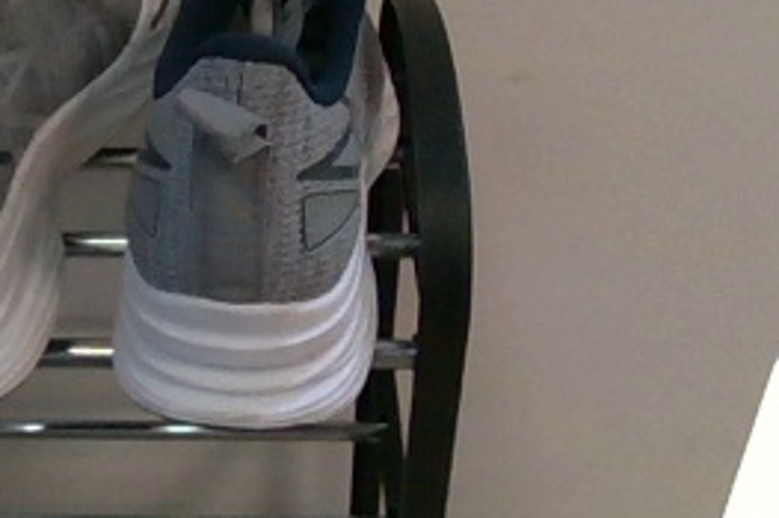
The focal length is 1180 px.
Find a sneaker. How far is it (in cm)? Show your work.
Location: (247, 306)
Edge pixels: (135, 165), (365, 189)
Apparent size = sqrt((365 - 135)^2 + (189 - 165)^2) = 231 px
Real size: about 6.9 cm
Distance = focal length * real size / apparent size = 1180 * 6.9 / 231 = 35.2 cm
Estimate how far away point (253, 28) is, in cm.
36.7
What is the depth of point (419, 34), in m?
0.424
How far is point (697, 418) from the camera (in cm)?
68.6
